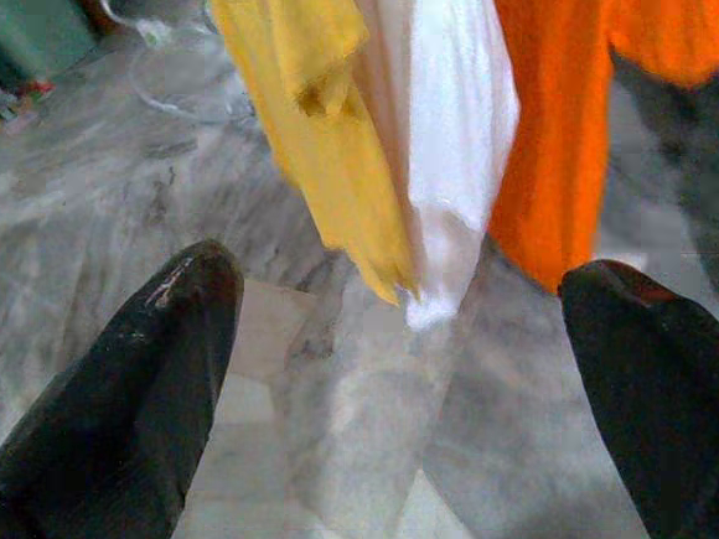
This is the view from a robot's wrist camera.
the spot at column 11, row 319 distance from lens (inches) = 46.0
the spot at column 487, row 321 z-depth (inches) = 34.1
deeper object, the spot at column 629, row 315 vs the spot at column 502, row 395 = spot at column 502, row 395
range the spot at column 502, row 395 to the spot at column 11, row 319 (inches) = 43.3
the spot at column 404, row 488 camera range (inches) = 28.9
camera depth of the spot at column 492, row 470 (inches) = 28.3
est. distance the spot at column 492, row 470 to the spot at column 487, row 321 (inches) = 9.8
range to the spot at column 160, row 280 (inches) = 3.1
